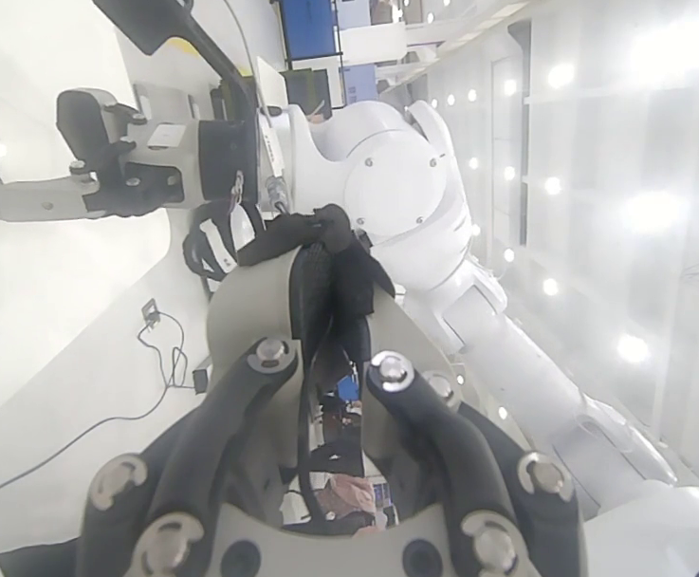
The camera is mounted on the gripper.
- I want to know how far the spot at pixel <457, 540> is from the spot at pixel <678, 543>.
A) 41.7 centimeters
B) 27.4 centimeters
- A)
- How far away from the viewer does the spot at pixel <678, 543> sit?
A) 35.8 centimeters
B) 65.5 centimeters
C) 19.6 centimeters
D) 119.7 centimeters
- A)
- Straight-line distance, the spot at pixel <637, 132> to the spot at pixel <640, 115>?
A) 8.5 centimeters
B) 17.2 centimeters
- B)
